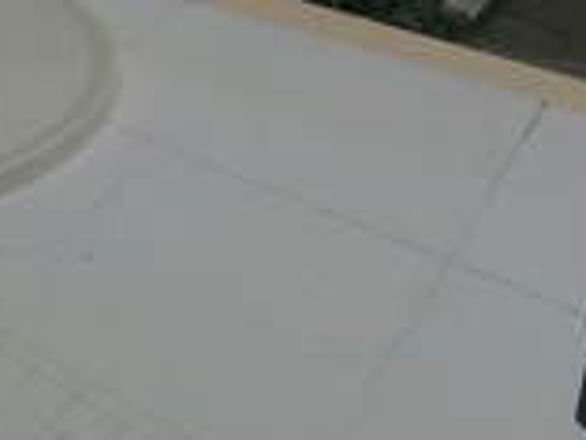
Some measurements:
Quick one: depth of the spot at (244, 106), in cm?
40.1 cm
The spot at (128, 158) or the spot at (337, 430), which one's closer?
The spot at (337, 430)
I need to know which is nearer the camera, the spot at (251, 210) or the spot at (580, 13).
The spot at (251, 210)
